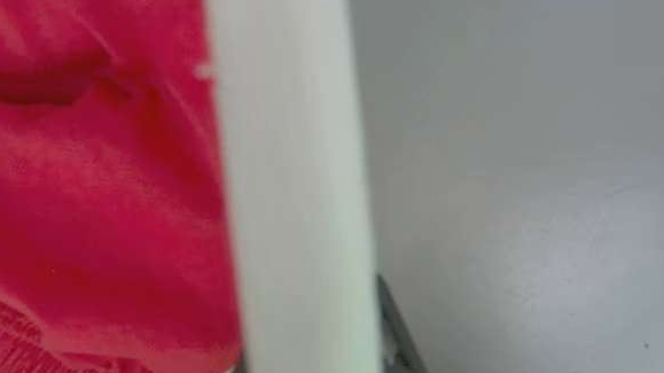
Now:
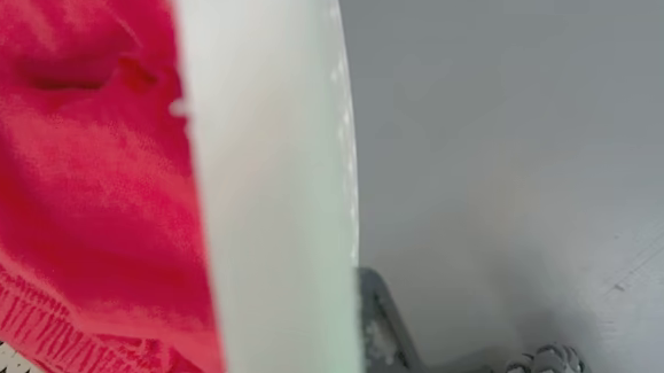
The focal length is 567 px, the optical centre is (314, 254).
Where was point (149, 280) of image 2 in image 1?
moved
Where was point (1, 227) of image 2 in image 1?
moved
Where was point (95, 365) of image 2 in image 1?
moved
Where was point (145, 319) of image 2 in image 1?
moved
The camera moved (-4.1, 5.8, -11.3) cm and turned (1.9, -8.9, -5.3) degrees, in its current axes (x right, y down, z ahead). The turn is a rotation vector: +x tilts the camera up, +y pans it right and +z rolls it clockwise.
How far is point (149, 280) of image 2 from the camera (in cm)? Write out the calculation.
In image 1: it moved, so can't triangulate
Depth by eye ≈ 17.5 cm
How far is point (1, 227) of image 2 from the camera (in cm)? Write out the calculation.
In image 1: it moved, so can't triangulate
Depth by eye ≈ 17.3 cm
